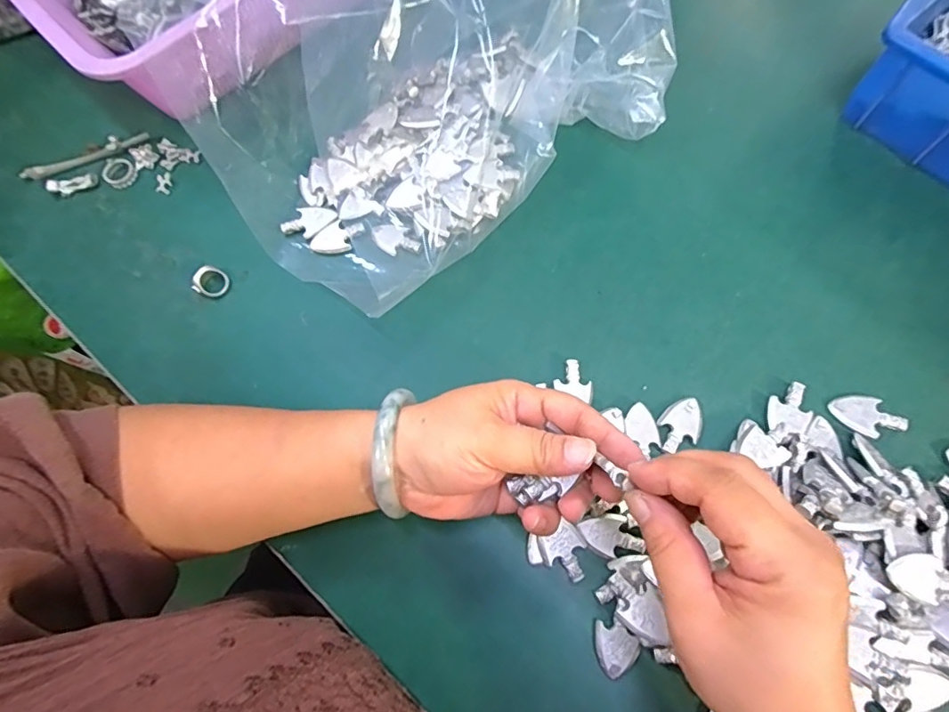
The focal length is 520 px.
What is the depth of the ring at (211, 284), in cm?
36.4
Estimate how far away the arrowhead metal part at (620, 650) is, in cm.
28.1
